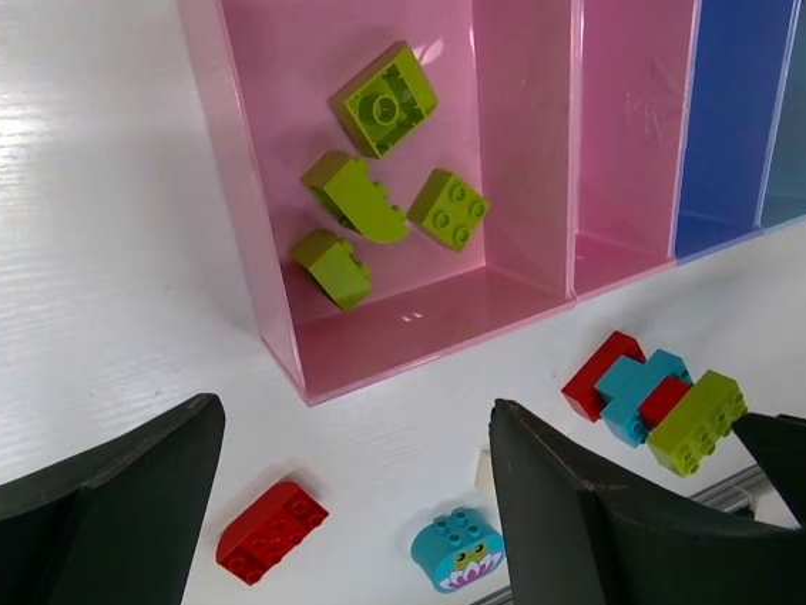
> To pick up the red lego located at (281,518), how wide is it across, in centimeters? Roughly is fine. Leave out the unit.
4
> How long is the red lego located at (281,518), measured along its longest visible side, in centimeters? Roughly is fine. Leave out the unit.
6
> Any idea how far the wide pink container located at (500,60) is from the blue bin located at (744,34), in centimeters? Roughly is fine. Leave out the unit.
15
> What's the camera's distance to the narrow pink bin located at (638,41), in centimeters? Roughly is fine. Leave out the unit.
29
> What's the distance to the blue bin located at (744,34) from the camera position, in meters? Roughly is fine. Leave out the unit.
0.31
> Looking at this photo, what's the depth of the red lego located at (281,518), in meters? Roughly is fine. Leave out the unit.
0.32
